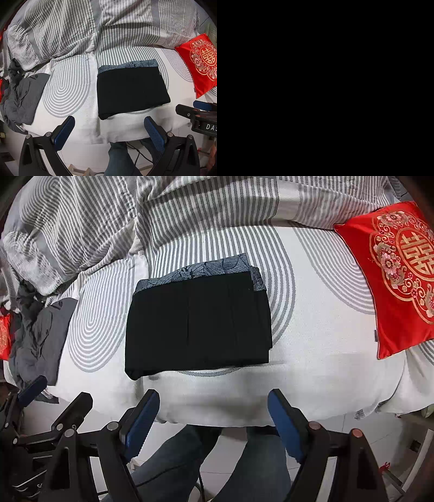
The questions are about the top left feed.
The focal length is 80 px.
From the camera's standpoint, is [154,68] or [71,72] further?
[71,72]

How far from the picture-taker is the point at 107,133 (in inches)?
12.82

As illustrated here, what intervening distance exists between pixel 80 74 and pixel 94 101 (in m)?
0.17

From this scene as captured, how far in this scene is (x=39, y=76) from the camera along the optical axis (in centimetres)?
40.9

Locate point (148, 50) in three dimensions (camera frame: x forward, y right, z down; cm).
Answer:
(42.3, 24.5, -25.3)

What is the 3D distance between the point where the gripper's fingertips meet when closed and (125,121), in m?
0.22

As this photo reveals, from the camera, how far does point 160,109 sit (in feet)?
1.01

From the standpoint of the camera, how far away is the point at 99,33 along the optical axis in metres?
0.36

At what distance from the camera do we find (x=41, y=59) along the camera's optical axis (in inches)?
15.66

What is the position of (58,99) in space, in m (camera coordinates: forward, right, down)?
(0.363, -0.251, 0.038)

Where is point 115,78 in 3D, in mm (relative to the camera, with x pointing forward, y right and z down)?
(308, 24, -51)

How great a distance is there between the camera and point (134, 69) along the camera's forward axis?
304 millimetres

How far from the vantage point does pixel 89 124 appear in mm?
330

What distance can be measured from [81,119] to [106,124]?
0.11 metres

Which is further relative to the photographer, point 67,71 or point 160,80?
point 67,71

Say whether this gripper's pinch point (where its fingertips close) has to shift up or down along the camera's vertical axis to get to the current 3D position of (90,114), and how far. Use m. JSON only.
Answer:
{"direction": "down", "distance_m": 0.065}

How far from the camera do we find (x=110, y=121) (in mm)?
326

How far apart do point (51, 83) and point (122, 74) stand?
0.39 metres

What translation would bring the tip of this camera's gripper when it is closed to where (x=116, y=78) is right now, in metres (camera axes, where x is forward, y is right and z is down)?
(0.176, 0.031, -0.083)

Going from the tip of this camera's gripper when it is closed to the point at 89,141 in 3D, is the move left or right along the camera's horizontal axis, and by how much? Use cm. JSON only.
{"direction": "left", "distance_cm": 8.7}

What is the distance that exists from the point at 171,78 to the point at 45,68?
2.527 ft

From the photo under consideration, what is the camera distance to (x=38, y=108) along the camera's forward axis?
13.78 inches

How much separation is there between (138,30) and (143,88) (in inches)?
12.59

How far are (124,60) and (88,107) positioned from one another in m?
0.30

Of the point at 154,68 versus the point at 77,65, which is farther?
the point at 77,65
